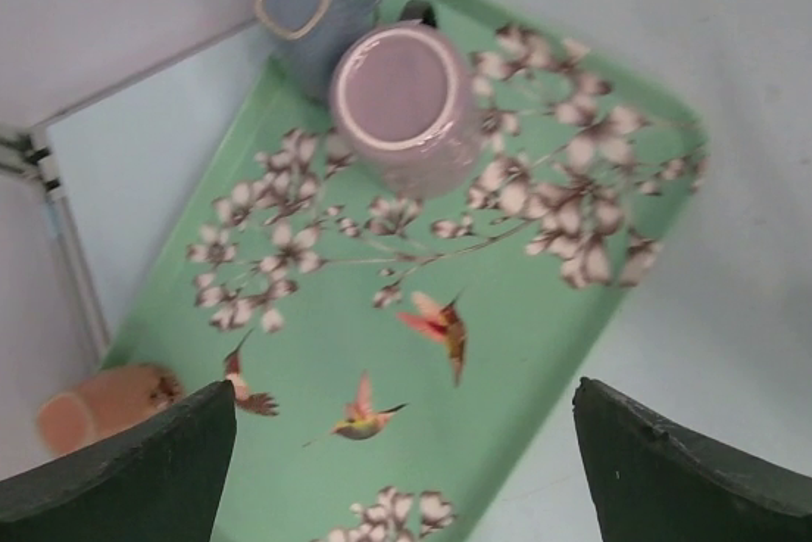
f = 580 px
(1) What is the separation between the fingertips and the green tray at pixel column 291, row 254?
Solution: Approximately 303 mm.
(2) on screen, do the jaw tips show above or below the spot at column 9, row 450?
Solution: Above.
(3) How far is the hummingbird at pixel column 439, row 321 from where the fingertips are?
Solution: Approximately 261 mm.
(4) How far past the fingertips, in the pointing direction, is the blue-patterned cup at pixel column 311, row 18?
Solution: Approximately 271 mm.
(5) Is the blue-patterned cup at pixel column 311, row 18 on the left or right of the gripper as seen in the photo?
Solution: Left.
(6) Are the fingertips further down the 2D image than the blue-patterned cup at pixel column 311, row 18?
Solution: Yes.
